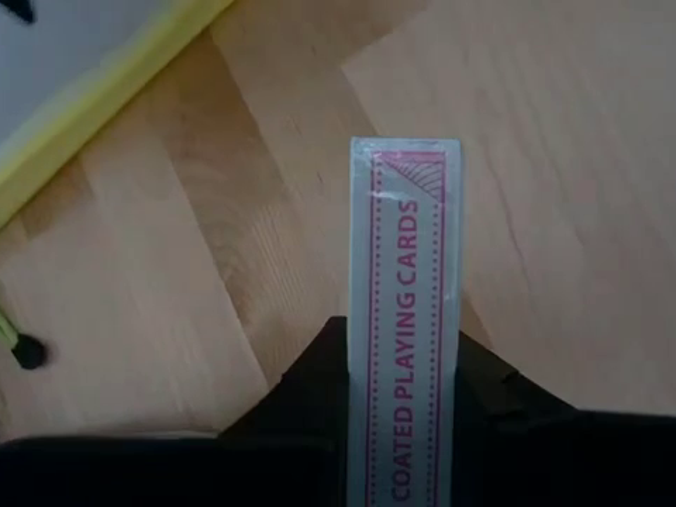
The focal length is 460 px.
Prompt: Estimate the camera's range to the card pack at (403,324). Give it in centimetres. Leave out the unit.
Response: 7.6

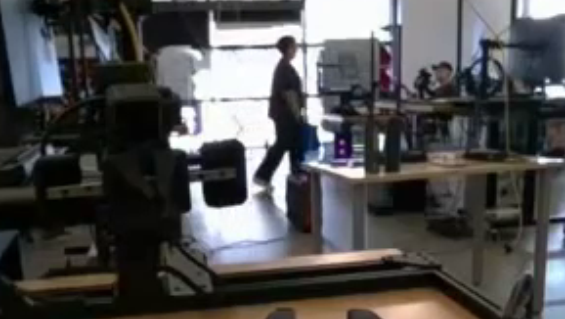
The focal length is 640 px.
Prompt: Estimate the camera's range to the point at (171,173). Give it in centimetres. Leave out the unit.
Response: 55.6

